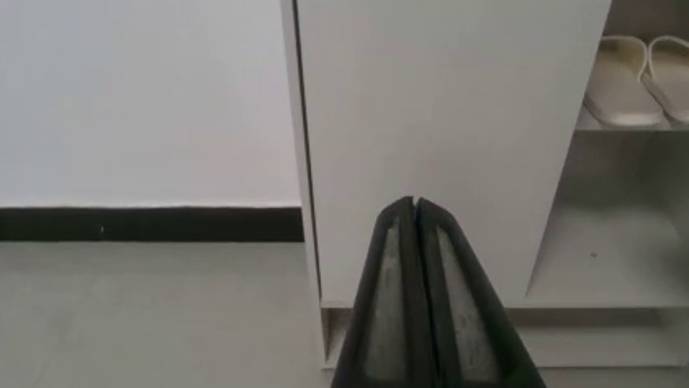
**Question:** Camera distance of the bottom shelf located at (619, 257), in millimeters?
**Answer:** 625 mm

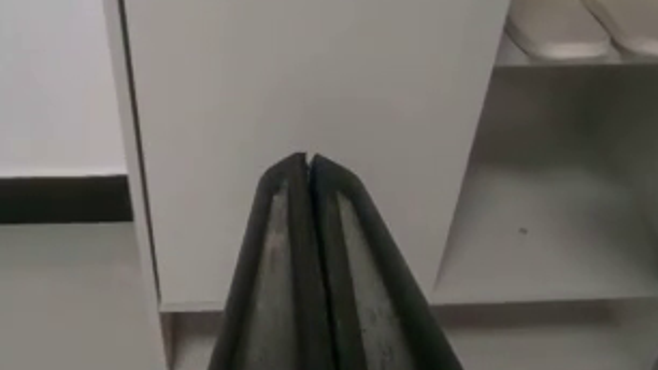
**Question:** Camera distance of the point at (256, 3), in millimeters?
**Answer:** 391 mm

